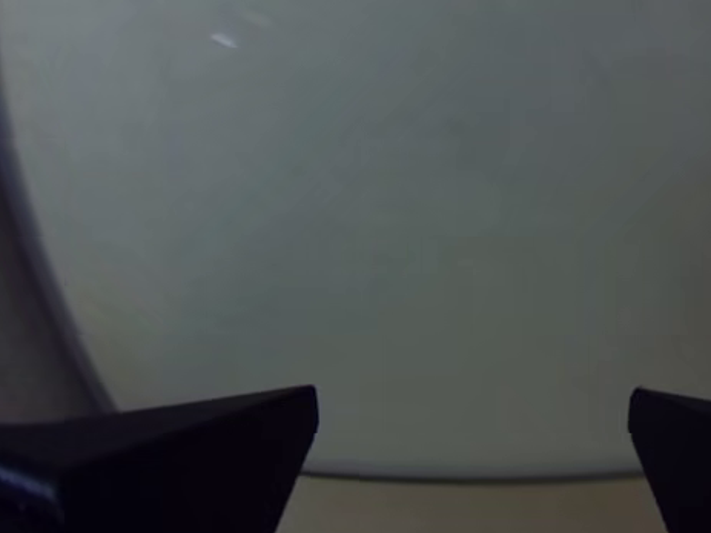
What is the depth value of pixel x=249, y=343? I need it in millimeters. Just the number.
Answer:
536
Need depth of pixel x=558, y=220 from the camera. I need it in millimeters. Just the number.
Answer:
410
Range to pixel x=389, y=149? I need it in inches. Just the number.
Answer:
16.3
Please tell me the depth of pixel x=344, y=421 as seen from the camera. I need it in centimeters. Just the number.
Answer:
56.4
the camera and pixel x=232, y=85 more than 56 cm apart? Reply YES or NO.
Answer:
NO
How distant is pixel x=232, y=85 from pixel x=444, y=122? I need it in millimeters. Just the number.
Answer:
176
